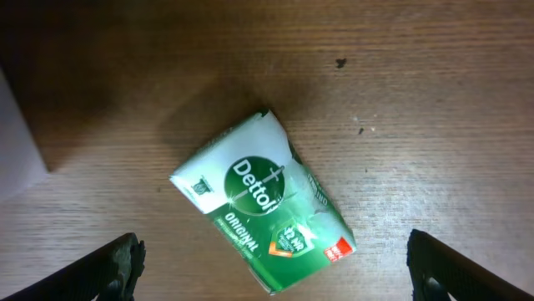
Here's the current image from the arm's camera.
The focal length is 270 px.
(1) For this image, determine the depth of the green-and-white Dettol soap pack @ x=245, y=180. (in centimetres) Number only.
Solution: 12.1
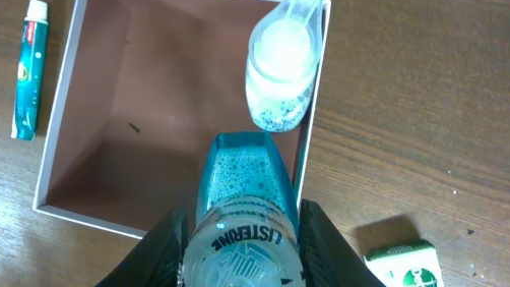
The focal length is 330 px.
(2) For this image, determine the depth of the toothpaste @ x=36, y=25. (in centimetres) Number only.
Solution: 33.9
